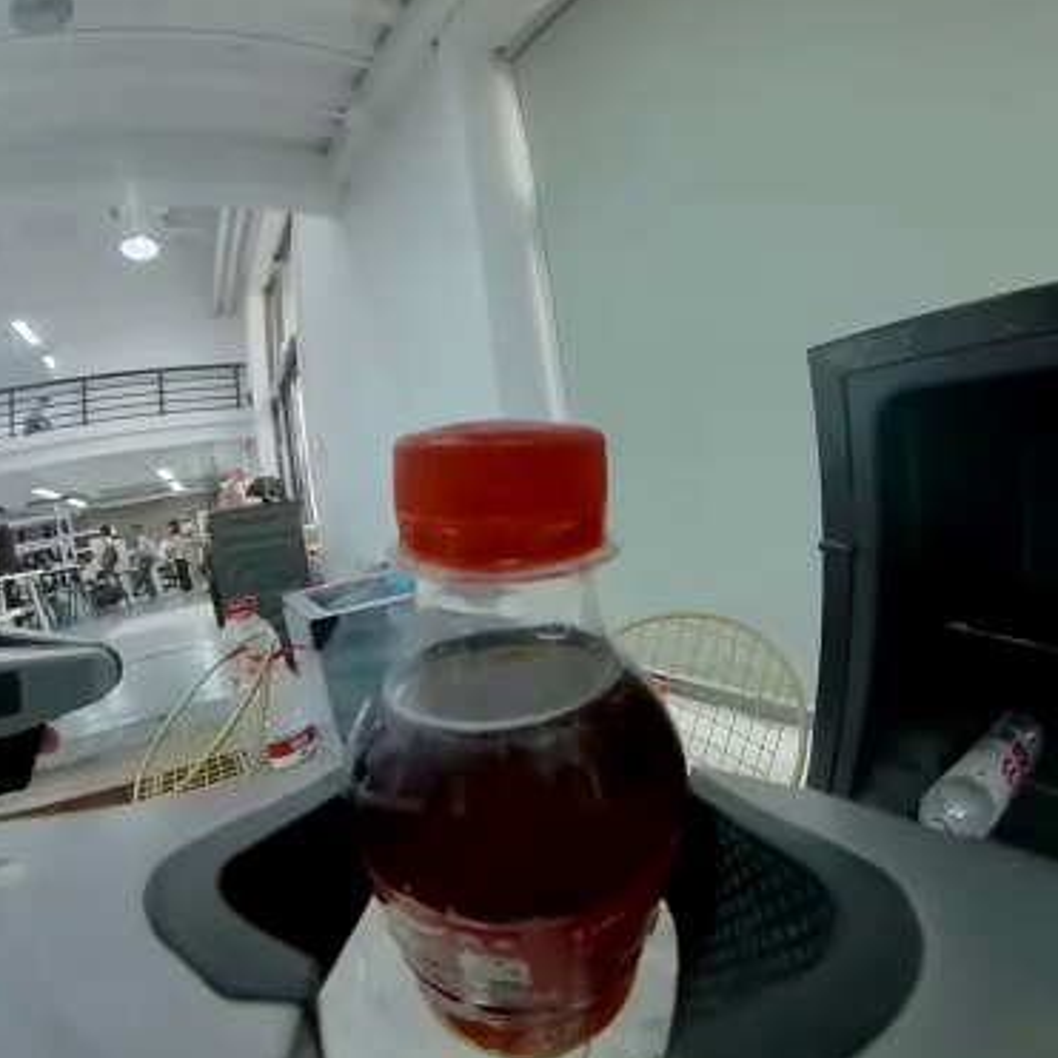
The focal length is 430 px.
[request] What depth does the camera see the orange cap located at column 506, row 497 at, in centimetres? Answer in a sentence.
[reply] The camera is separated from the orange cap located at column 506, row 497 by 7 centimetres.
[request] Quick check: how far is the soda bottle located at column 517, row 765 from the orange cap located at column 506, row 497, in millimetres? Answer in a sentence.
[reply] The estimated distance from the orange cap located at column 506, row 497 to the soda bottle located at column 517, row 765 is 48 millimetres.
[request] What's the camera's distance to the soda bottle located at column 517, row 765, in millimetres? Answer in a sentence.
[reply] From the viewpoint of this photo, the soda bottle located at column 517, row 765 is 73 millimetres away.
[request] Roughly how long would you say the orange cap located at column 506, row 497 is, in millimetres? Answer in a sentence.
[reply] Physically, the orange cap located at column 506, row 497 is about 39 millimetres in length.
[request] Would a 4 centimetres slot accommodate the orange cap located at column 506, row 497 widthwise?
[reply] Yes.
